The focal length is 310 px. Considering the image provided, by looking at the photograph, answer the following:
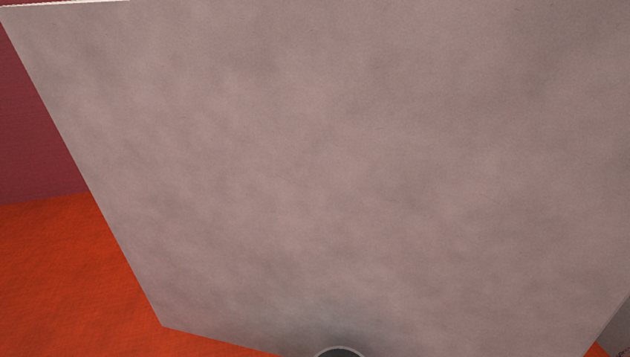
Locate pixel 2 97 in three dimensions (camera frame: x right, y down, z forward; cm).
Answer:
(-65.4, -17.0, 65.2)

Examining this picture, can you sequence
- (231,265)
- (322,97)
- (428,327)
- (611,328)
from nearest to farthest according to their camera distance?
(322,97)
(428,327)
(231,265)
(611,328)

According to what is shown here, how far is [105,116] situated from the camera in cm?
27.4

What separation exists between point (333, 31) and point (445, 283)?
22.6cm

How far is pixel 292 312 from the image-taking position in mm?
360

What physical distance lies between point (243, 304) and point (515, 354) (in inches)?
11.44

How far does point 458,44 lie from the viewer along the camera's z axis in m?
0.176

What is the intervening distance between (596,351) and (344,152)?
0.458 metres

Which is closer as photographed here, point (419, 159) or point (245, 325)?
point (419, 159)

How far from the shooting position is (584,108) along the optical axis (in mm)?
176

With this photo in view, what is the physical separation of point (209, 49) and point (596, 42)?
0.225 m

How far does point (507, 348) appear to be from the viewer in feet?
0.978

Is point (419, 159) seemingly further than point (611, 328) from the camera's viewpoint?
No

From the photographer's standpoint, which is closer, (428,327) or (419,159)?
(419,159)

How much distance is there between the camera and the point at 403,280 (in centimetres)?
28.5

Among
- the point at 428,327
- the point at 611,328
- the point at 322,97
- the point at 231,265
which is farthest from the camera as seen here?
the point at 611,328

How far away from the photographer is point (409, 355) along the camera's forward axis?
345 millimetres

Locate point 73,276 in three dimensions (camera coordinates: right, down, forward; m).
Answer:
(-0.434, 0.176, 0.561)

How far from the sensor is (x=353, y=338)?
1.168 feet

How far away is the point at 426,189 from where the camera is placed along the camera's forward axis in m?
0.230

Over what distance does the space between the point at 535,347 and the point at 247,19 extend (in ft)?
1.203

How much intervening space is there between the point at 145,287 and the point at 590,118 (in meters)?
0.488

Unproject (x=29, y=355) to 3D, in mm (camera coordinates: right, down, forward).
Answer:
(-404, 250, 441)
